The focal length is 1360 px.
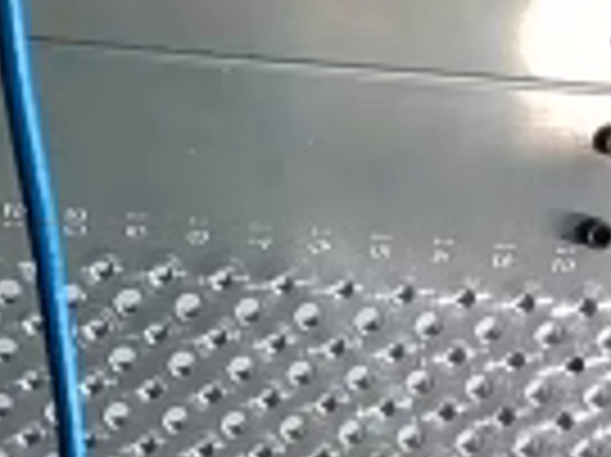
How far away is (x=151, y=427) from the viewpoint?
45.3 centimetres

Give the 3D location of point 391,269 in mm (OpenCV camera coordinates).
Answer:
(28, 14, 455)

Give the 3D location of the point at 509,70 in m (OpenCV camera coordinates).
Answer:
(0.062, -0.048, 0.447)

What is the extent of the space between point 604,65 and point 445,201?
6.2 cm

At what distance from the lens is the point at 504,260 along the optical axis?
46.0 cm

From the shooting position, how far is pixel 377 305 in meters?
0.457

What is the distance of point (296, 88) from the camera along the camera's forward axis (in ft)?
1.435

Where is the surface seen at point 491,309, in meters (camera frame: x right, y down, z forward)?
(0.060, 0.027, 0.464)

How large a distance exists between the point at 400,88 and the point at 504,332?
8.9cm

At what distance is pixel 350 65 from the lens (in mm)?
441

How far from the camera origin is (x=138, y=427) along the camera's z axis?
45.3 centimetres

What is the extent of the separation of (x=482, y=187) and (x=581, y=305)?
5.4 cm

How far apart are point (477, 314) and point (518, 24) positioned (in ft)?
0.304

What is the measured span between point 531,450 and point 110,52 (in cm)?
19.7

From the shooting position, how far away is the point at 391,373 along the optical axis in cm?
46.3

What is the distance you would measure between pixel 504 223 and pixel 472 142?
0.096 feet

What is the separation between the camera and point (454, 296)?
46.1 centimetres

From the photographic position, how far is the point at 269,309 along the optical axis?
45.2cm
